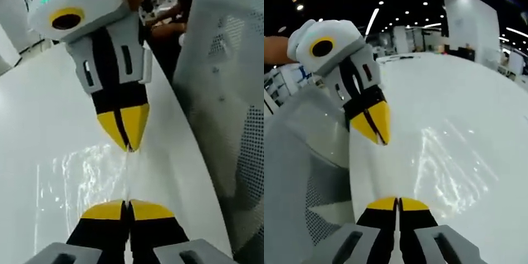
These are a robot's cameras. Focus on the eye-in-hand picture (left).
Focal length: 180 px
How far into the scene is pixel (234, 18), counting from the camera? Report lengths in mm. About 141 millimetres.
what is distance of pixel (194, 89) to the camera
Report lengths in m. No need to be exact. About 0.24 metres.
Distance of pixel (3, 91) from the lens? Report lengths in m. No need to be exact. About 0.54 metres.
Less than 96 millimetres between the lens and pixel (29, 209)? Nope.
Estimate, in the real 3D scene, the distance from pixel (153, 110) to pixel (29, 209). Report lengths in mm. About 241 millimetres.
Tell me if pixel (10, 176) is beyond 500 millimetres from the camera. Nope.
